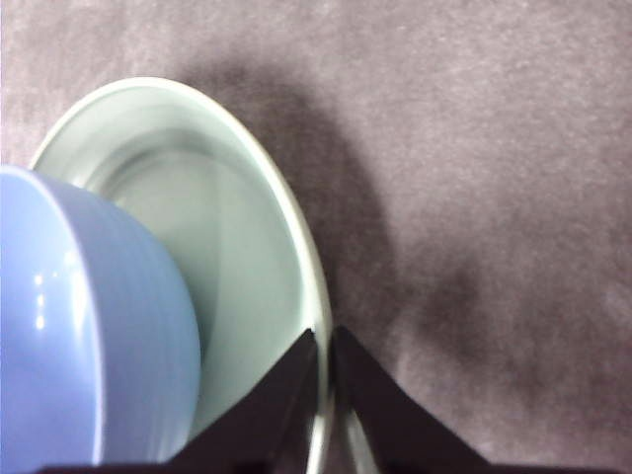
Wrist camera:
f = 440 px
Operator: Do you have the bowl in sight? Format: JSON
Robot: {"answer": true}
